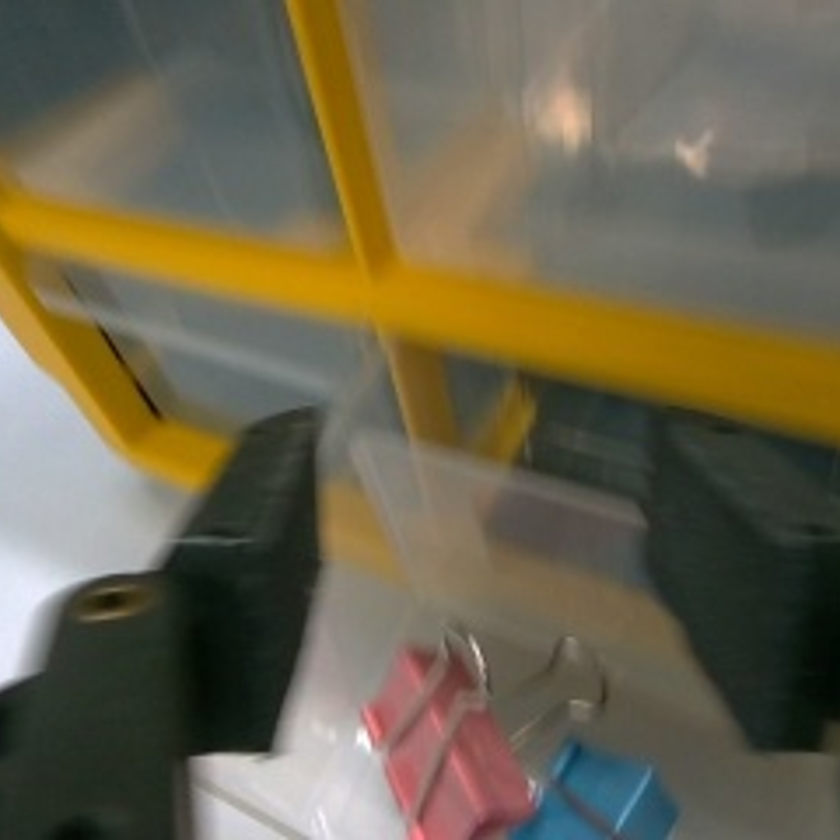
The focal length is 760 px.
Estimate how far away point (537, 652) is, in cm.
21.8
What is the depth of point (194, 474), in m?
0.256
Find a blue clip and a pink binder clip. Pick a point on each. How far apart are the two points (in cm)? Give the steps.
Blue clip: pixel (607, 799), depth ≈ 15.4 cm
Pink binder clip: pixel (456, 778), depth ≈ 15.7 cm
Difference in the image plane ≈ 3.1 cm
Depth difference = 15.7 - 15.4 = 0.3 cm
Straight-line distance = √(difference in the image plane² + depth difference²) = √(3.1² + 0.3²) = 3.1 cm
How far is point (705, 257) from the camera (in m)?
0.119
